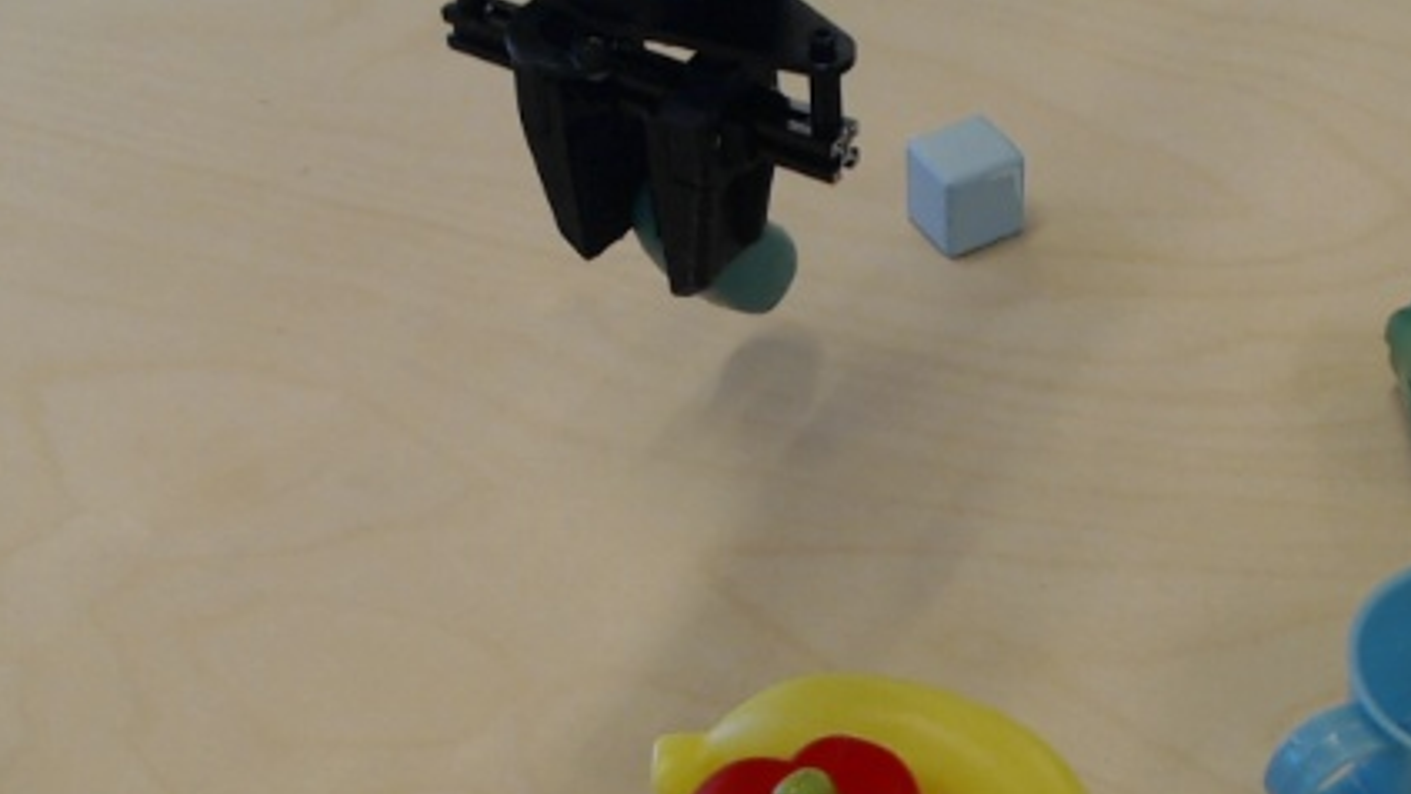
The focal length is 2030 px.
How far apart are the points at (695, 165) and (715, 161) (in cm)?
0.4
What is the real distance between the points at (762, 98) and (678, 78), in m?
0.02
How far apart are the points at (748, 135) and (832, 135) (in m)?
0.02
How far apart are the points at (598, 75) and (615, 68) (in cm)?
0.5
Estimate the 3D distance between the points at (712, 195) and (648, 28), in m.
0.04
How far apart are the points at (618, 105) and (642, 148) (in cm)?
3.1
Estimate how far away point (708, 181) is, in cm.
41.9
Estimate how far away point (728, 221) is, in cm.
45.0
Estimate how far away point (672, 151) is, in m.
0.42
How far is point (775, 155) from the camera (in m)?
0.42
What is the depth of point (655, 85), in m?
0.42
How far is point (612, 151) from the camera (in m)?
0.45
